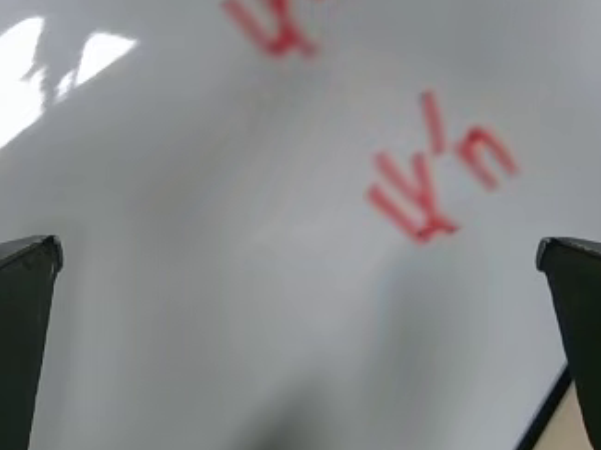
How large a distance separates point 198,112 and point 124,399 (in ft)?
0.17

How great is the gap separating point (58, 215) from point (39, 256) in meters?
0.02

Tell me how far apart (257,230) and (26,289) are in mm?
56

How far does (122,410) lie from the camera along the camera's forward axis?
118 mm

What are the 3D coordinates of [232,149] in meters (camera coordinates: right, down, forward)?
(-0.013, -0.014, 0.138)

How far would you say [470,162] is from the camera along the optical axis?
169mm

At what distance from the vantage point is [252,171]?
139 millimetres

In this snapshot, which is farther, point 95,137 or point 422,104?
point 422,104

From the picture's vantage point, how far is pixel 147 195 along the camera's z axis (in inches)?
4.99

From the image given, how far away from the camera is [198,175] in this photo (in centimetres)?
13.3

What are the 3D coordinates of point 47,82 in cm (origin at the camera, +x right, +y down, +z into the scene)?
(-4.3, -2.4, 12.1)

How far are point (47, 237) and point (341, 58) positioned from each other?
0.252 ft

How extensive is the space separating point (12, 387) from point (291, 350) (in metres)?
0.06

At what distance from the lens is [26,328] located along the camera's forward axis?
8.8 cm

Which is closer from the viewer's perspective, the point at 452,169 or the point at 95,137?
the point at 95,137

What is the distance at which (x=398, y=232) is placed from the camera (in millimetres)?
155

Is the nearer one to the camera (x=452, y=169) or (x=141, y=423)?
(x=141, y=423)

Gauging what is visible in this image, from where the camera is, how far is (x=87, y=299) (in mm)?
118

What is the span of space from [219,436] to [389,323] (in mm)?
43

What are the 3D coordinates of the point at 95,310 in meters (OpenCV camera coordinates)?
(-0.034, 0.014, 0.118)

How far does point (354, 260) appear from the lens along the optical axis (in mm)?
148
